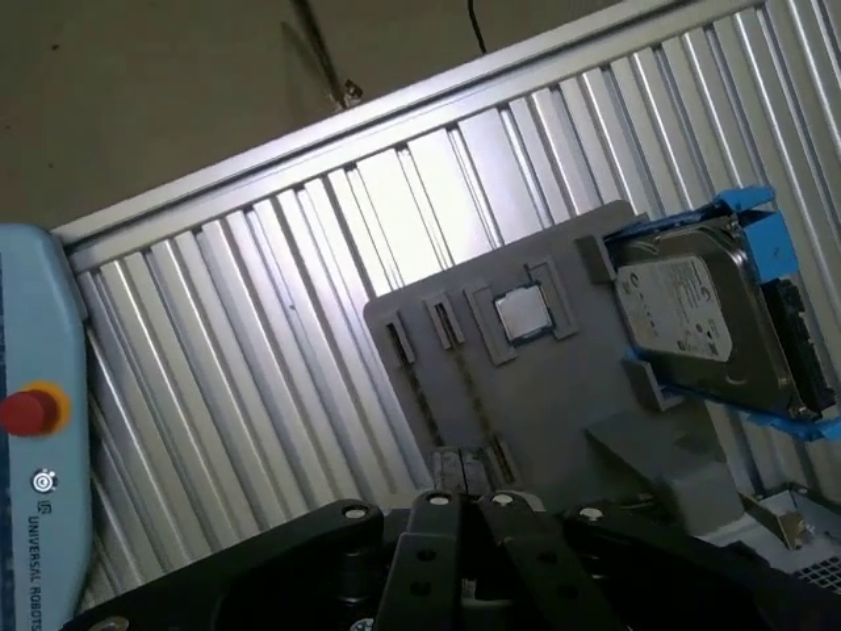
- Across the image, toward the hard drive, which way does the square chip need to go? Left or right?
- Right
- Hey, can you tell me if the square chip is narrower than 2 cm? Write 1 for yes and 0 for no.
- 0
